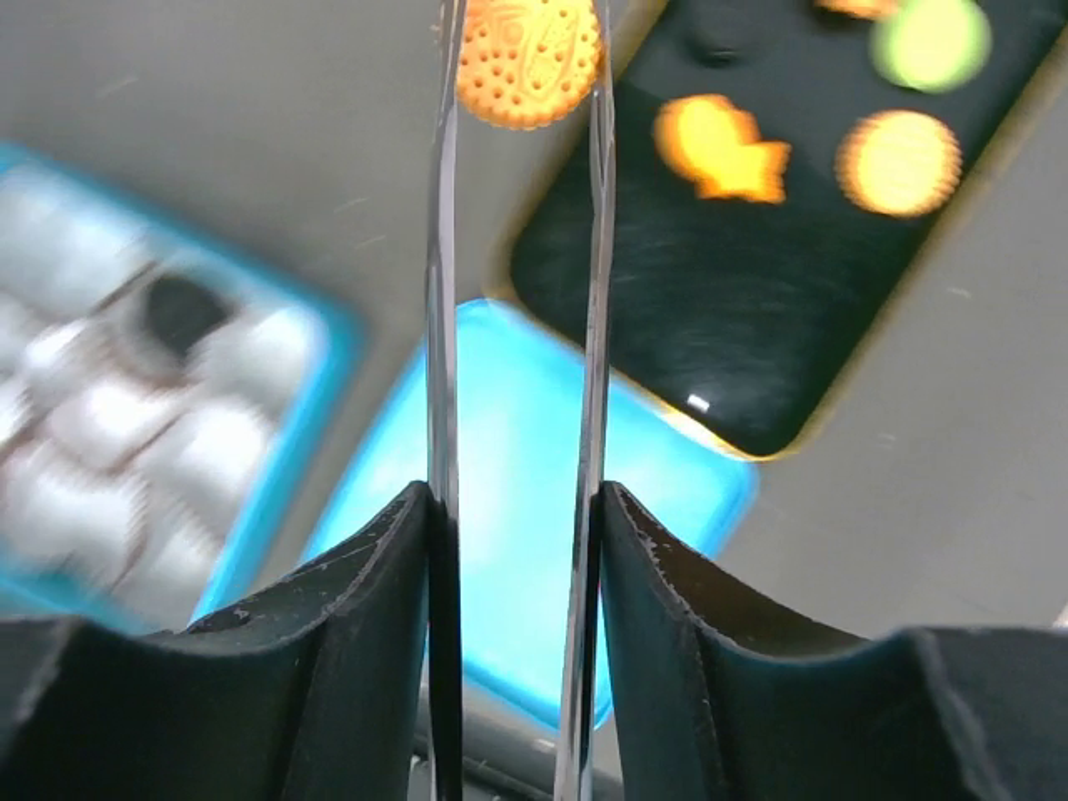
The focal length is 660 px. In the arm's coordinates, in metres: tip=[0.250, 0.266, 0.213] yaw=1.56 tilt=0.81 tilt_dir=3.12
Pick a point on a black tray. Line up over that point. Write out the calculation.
Black tray: pixel (735, 317)
Going straight down, the gripper lands at: (521, 421)
Offset right in the picture ≈ 0.110 m
Offset up in the picture ≈ 0.054 m
Picture right, in the arm's axes = (cos(yaw), sin(yaw)) = (cos(1.56), sin(1.56)) = (0.011, 1.000)
Picture up, in the arm's axes = (-sin(yaw), cos(yaw)) = (-1.000, 0.011)
Move = offset right * picture right + offset up * picture up = 0.110 * (0.011, 1.000) + 0.054 * (-1.000, 0.011) = (-0.053, 0.111) m
New position = tip + move = (0.250, 0.266) + (-0.053, 0.111) = (0.197, 0.377) m
Distance to move = sqrt((-0.053)^2 + 0.111^2) = 0.123 m
Lined up to begin with (within 0.02 m)? 0.123 >= 0.02, so no
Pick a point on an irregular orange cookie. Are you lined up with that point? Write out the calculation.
Irregular orange cookie: pixel (721, 146)
Going straight down, the gripper lands at: (521, 421)
Offset right in the picture ≈ 0.098 m
Offset up in the picture ≈ 0.138 m
Picture right, in the arm's axes = (cos(yaw), sin(yaw)) = (cos(1.56), sin(1.56)) = (0.011, 1.000)
Picture up, in the arm's axes = (-sin(yaw), cos(yaw)) = (-1.000, 0.011)
Move = offset right * picture right + offset up * picture up = 0.098 * (0.011, 1.000) + 0.138 * (-1.000, 0.011) = (-0.137, 0.100) m
New position = tip + move = (0.250, 0.266) + (-0.137, 0.100) = (0.113, 0.366) m
Distance to move = sqrt((-0.137)^2 + 0.100^2) = 0.170 m
Lined up (within 0.02 m)? 0.170 >= 0.02, so no
